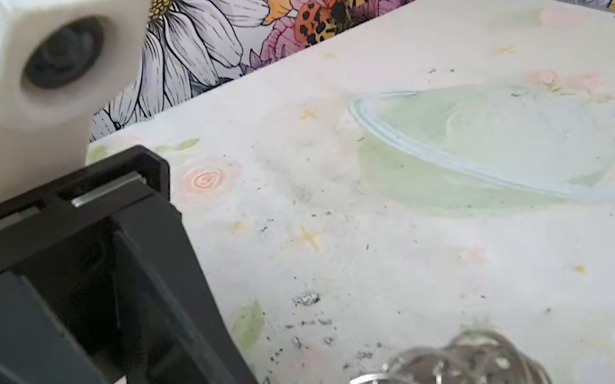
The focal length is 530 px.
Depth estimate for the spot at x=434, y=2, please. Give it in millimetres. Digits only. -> 731
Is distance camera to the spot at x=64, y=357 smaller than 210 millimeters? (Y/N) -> Y.
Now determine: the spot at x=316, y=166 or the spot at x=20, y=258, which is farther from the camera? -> spot at x=316, y=166
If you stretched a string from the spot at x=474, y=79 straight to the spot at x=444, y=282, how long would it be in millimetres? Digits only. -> 268
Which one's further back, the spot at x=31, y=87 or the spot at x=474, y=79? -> spot at x=474, y=79
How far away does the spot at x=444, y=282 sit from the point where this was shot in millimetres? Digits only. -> 353
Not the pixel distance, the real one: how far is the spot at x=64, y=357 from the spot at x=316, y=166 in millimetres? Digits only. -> 373
